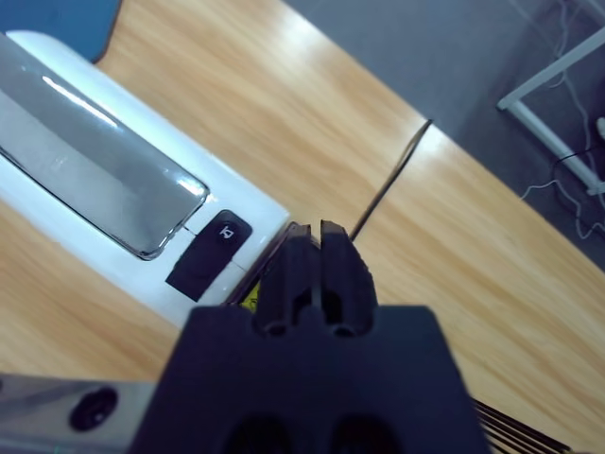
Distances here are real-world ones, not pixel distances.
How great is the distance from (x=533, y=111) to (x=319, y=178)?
1722 mm

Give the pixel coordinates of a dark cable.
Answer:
(388, 184)

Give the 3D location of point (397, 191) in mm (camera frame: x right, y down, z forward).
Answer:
(130, -73, 420)

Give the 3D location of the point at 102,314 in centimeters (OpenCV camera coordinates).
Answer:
(-23.8, 8.4, 31.9)

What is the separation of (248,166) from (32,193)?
258mm

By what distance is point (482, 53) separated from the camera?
1486mm

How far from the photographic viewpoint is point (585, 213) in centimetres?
147.9

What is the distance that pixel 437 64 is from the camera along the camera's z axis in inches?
55.65

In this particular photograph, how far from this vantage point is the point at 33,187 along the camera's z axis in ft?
0.45

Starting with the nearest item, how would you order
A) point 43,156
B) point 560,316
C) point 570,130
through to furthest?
point 43,156, point 560,316, point 570,130

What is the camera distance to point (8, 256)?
0.31 metres

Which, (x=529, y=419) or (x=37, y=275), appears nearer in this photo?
(x=37, y=275)

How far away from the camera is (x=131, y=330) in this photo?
323 millimetres

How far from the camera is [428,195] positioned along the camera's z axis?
0.43 m

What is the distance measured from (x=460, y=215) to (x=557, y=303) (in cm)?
22.1

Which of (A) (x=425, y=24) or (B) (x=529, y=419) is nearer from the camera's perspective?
(B) (x=529, y=419)

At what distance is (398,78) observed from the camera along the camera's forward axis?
135.6cm

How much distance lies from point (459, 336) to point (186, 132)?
474 mm
